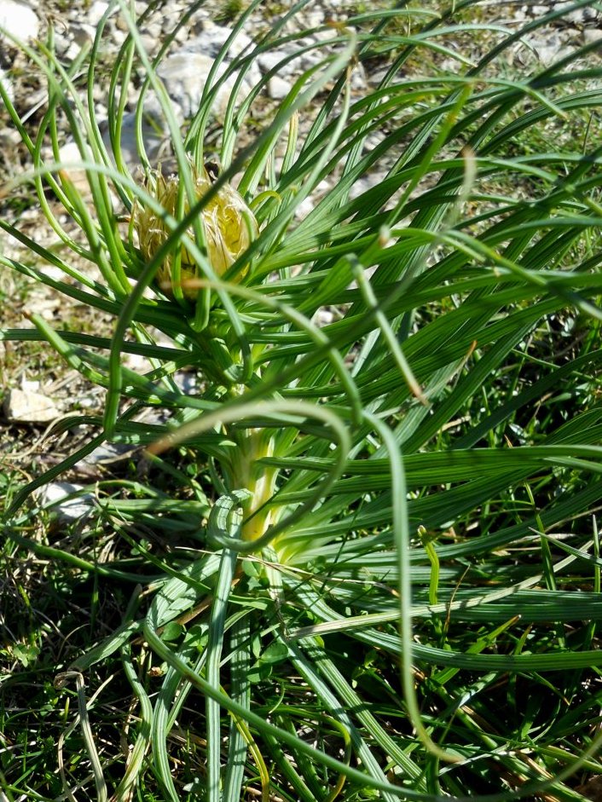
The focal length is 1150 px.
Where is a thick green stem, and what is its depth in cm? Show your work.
Position in the image: (255, 481)
Edge pixels: (254, 429), (256, 539)
Span in the image = √((256 − 254)² + (539 − 429)²) = 110 px
Real span ≈ 3.0 cm
Depth = focal length × real span ÷ span in the image = 1150 × 3.0 ÷ 110 = 31.4 cm
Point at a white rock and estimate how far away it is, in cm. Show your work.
Position in the image: (193, 83)
Edge pixels: (159, 66), (240, 99)
Span in the image = √((240 − 159)² + (99 − 66)²) = 87 px
Real span ≈ 3.8 cm
Depth = focal length × real span ÷ span in the image = 1150 × 3.8 ÷ 87 = 50.2 cm
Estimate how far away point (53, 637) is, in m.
0.330
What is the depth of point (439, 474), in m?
0.262
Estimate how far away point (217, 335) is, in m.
0.279
